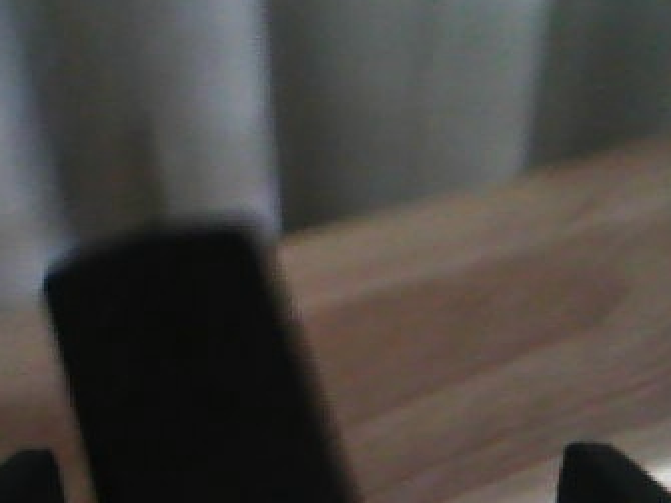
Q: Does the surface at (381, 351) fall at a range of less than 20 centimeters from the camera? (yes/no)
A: no
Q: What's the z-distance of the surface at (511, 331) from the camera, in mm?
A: 297 millimeters
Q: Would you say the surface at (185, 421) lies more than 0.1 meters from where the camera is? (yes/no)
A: yes
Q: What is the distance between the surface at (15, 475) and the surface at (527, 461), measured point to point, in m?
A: 0.173 meters
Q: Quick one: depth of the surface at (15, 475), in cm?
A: 10.3 centimeters
